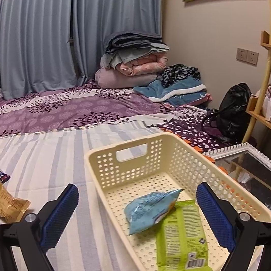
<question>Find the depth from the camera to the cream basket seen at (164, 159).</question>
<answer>It's roughly 35.7 cm from the lens.</answer>
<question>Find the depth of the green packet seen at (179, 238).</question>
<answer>It's roughly 18.9 cm from the lens.</answer>
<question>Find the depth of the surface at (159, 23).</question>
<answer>It's roughly 140.9 cm from the lens.</answer>
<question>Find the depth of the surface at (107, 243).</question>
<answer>It's roughly 21.3 cm from the lens.</answer>
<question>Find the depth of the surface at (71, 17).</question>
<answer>It's roughly 108.6 cm from the lens.</answer>
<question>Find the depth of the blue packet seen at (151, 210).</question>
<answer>It's roughly 22.0 cm from the lens.</answer>
